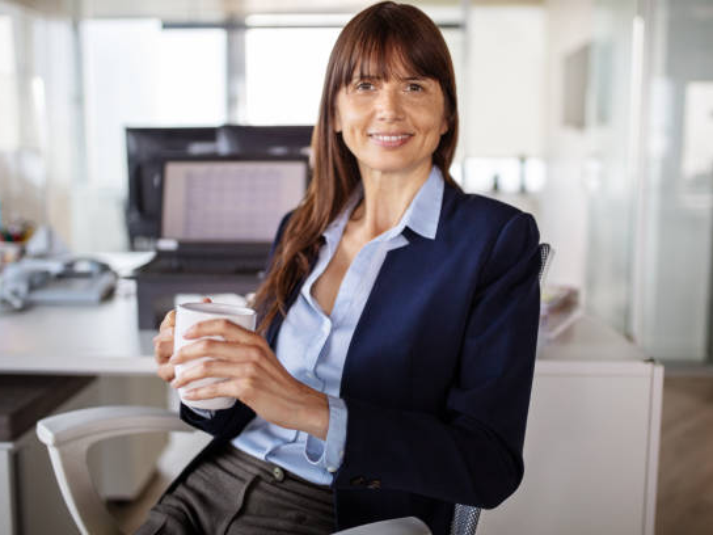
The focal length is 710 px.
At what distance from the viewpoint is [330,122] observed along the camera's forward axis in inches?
50.1

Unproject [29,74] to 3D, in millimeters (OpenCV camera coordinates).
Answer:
(-2246, -1328, 4831)

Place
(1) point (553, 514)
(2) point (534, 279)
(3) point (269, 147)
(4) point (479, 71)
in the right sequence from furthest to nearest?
(4) point (479, 71) → (3) point (269, 147) → (1) point (553, 514) → (2) point (534, 279)

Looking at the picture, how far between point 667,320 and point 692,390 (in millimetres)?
480

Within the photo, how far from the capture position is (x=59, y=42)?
17.2 ft

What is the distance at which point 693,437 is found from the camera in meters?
3.20

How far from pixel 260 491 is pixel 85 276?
4.86ft

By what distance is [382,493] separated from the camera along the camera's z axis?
110 cm

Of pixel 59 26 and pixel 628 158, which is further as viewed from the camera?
pixel 59 26

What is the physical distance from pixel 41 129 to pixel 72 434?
13.8ft

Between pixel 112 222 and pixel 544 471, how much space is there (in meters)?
4.56

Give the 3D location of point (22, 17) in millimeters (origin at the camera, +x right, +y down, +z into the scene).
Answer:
(-2284, -1709, 4815)

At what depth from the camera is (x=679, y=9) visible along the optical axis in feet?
12.9

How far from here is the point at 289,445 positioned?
1.16 meters

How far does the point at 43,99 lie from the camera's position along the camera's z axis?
5.14m

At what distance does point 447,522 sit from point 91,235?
4.78 m

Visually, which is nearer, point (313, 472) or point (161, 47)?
point (313, 472)

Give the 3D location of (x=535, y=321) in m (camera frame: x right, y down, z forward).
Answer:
(0.26, 0.08, 1.04)

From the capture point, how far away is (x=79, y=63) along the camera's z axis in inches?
208

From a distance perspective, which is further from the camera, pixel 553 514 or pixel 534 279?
pixel 553 514

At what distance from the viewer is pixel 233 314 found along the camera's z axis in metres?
0.87

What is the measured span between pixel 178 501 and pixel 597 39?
4102mm

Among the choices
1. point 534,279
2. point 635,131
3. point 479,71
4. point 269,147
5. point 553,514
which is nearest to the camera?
point 534,279
